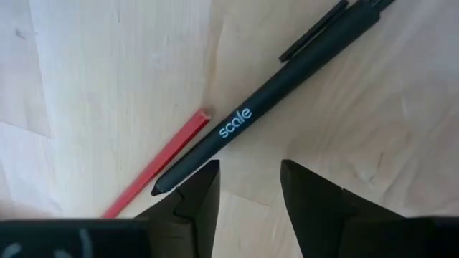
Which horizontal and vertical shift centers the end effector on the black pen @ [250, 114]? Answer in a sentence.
The planar move that aligns the end effector with the black pen @ [250, 114] is 0.001 meters to the left and 0.027 meters up.
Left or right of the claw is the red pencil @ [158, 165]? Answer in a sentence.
To reach the red pencil @ [158, 165], the hand has to go left.
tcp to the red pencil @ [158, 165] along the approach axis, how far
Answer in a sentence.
In the pointing direction, the distance still to close between the jaws and the red pencil @ [158, 165] is 0.029 meters.
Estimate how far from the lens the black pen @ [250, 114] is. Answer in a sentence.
From the look of it, the black pen @ [250, 114] is 0.105 meters from the camera.
